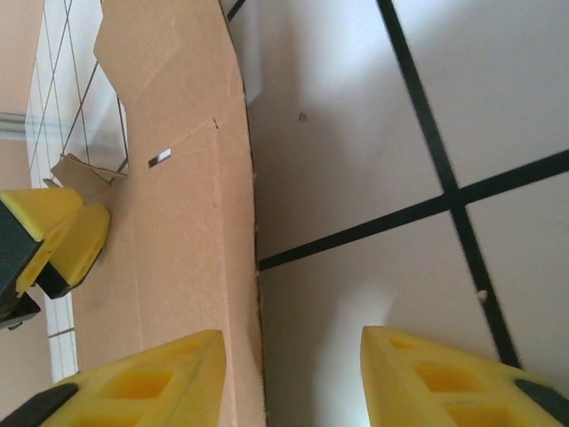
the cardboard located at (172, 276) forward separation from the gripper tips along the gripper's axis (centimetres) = 9.0
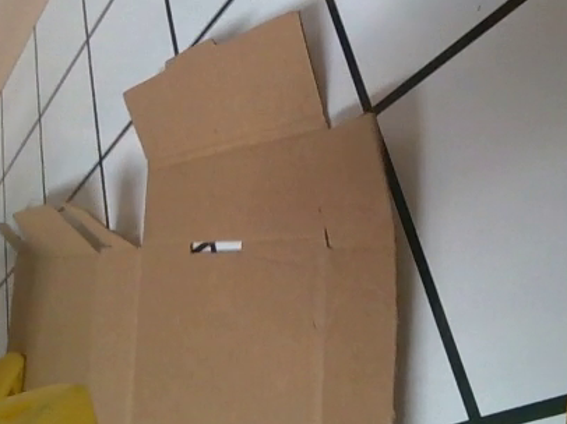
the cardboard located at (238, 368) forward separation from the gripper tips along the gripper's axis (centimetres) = 10.0
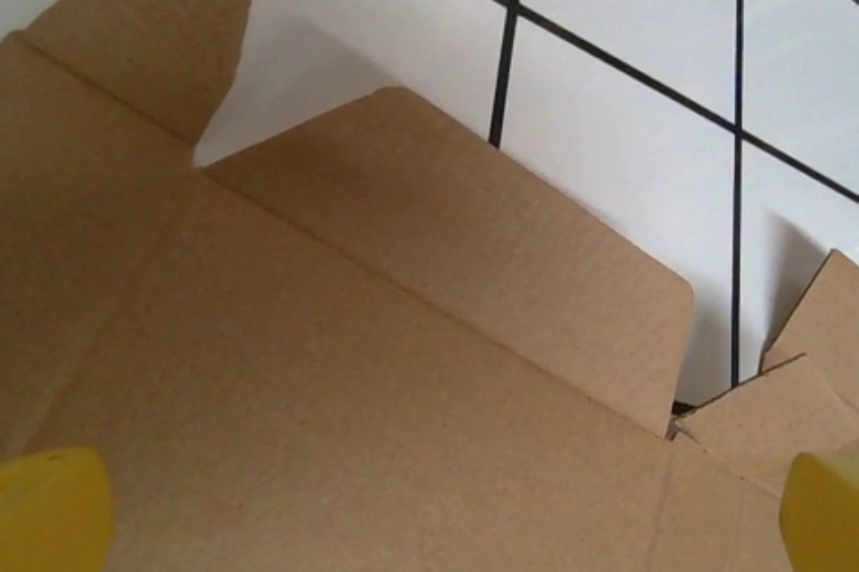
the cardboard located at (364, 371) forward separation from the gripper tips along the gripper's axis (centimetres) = 5.6
